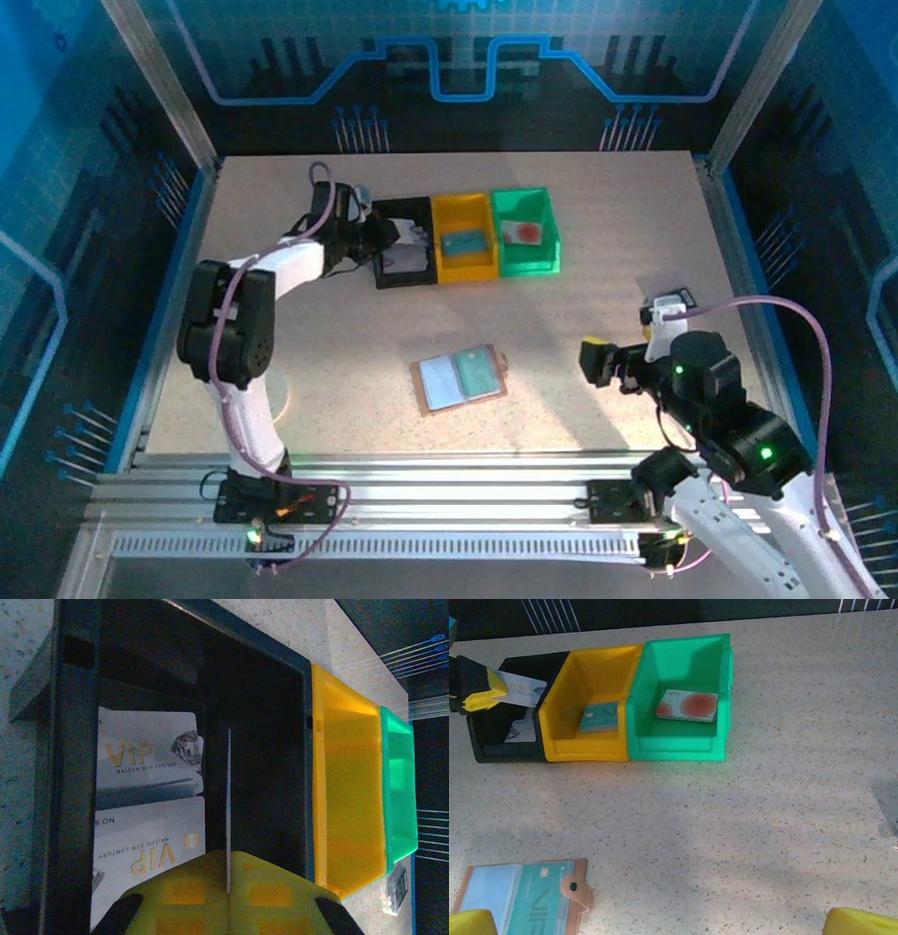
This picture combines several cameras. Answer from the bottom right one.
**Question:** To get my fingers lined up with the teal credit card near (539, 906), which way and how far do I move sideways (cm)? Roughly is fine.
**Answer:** Best guess: 13 cm to the left.

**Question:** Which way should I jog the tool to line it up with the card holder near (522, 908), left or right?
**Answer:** Left for the card holder near (522, 908).

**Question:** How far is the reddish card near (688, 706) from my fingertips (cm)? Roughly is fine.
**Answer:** Around 42 cm, I'd say.

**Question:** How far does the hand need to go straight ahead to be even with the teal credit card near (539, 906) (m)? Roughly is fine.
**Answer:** 0.20 m along the approach axis.

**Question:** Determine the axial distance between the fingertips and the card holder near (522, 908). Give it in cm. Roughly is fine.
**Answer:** Around 20 cm forward.

